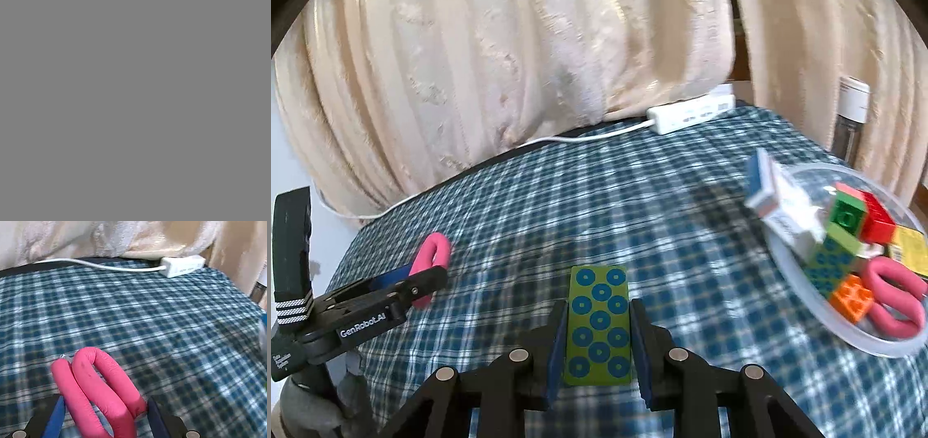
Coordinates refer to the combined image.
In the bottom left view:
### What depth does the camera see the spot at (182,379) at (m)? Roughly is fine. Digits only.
0.22

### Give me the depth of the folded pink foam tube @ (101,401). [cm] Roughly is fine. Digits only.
11

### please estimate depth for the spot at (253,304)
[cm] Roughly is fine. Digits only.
47

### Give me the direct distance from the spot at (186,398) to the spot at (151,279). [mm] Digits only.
287

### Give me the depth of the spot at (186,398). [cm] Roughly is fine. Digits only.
20

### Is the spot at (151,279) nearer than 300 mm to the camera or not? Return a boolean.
false

